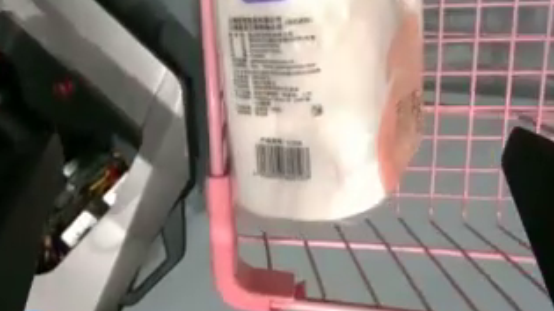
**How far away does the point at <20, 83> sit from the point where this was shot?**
31.7 inches

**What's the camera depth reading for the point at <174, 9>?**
36.2 inches

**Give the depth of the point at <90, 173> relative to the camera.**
33.6 inches

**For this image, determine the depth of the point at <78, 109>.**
31.4 inches

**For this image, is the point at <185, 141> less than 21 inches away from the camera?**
No

